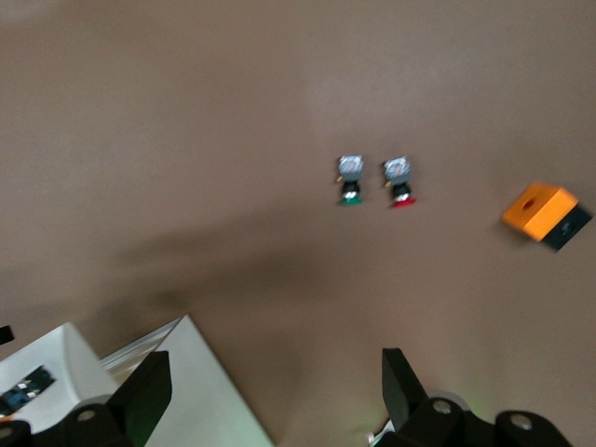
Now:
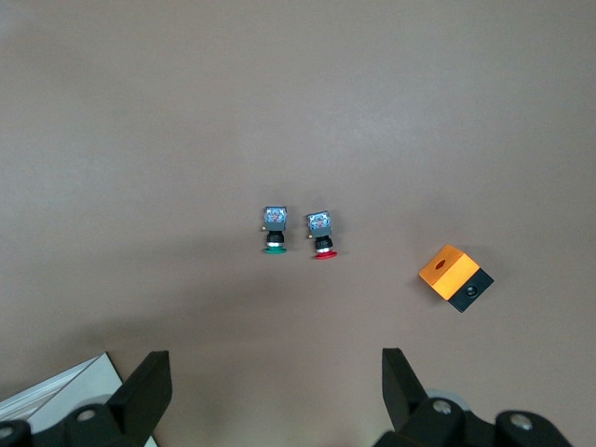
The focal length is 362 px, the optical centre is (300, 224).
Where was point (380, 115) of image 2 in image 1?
[458, 47]
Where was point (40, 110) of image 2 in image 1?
[105, 75]
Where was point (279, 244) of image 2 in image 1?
[355, 194]
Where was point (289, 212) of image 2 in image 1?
[364, 160]
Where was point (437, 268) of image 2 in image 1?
[525, 209]
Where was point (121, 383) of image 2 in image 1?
[203, 342]
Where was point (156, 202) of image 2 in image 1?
[227, 161]
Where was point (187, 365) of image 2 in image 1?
[266, 322]
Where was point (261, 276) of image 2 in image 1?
[337, 229]
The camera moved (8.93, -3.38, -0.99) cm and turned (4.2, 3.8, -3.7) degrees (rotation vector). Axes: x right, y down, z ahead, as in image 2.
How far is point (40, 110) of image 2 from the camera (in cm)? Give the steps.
Same point in image 1: (105, 75)
Lens distortion: small
With the camera's turn undone = (105, 75) rotated by (-4.2, -3.8, 3.7) degrees = (89, 87)
Disparity in x = 89 - 40 = 49 px
Pixels from centre = 89 - 300 = -211 px
Depth = (focal length * move right - pixels from centre * move ahead) / disparity = (362 * 8.93 - (-211) * (-0.99)) / 49 = (3232.66 - 208.89) / 49 = 3023.77 / 49 = 61.7 cm
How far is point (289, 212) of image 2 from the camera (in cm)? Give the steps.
Same point in image 1: (364, 160)
Lens distortion: small
With the camera's turn undone = (364, 160) rotated by (-4.2, -3.8, 3.7) degrees = (342, 191)
Disparity in x = 342 - 289 = 53 px
Pixels from centre = 342 - 300 = 42 px
Depth = (focal length * move right - pixels from centre * move ahead) / disparity = (362 * 8.93 - 42 * (-0.99)) / 53 = (3232.66 - (-41.58)) / 53 = 3274.24 / 53 = 61.8 cm
